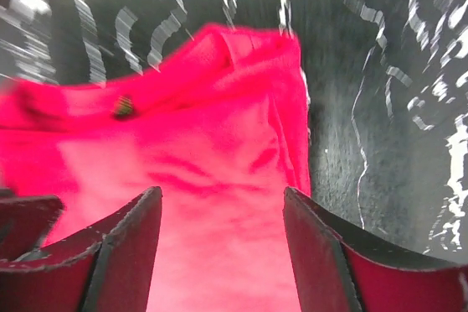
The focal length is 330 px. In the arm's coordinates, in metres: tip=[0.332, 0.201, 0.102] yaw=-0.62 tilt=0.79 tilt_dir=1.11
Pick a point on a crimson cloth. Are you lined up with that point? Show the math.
Crimson cloth: pixel (214, 132)
Spot straight below the gripper: (238, 173)
Error right in the image ≈ -0.014 m
Error up in the image ≈ 0.027 m
Image right, in the arm's axes = (cos(yaw), sin(yaw)) = (cos(-0.62), sin(-0.62)) = (0.814, -0.581)
Image up, in the arm's axes = (-sin(yaw), cos(yaw)) = (0.581, 0.814)
Move = error right × image right + error up × image up = -0.014 × (0.814, -0.581) + 0.027 × (0.581, 0.814) = (0.004, 0.030) m
Goal = tip + move = (0.332, 0.201) + (0.004, 0.030) = (0.336, 0.231) m
Length of the move = √(0.004² + 0.030²) = 0.030 m
Lined up (within 0.02 m)? 0.030 ≥ 0.02, so no
